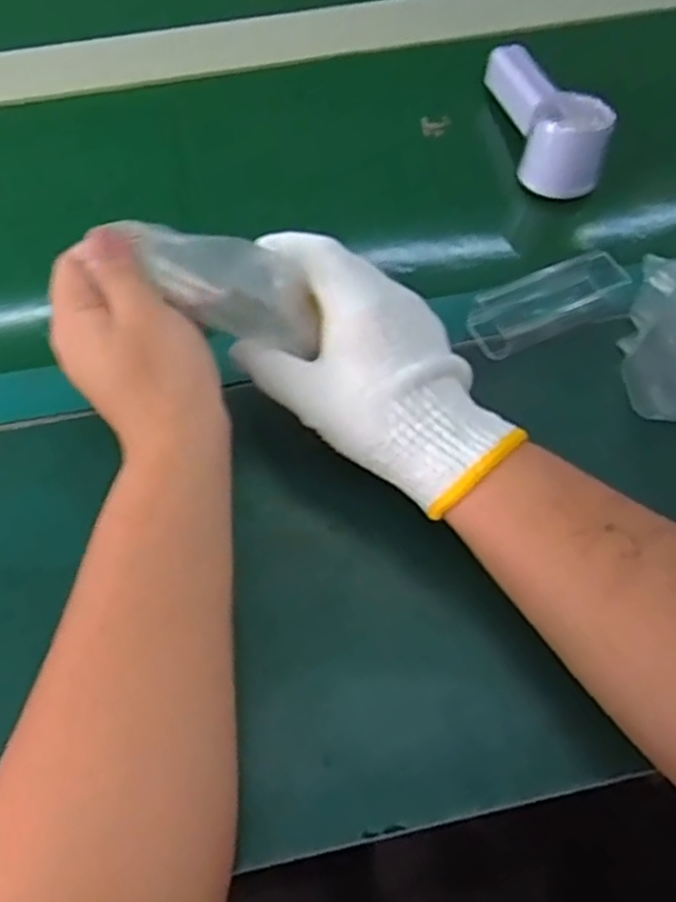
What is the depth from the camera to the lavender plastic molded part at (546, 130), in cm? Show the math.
Edge pixels: (483, 79), (604, 162)
Actual size across the view: about 11.3 cm
Apparent size = sqrt((604 - 483)^2 + (162 - 79)^2) = 147 px
Focal length: about 720 px
Distance = focal length * actual size / apparent size = 720 * 11.3 / 147 = 55.3 cm
